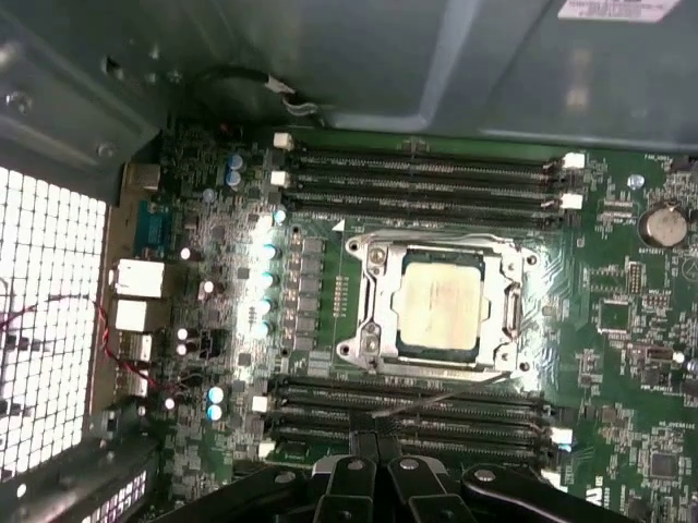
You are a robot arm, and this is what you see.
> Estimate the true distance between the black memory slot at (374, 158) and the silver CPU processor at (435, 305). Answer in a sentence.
The distance from the black memory slot at (374, 158) to the silver CPU processor at (435, 305) is 8.5 cm.
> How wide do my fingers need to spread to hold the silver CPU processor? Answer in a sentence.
The real width of the silver CPU processor is roughly 8.4 cm.
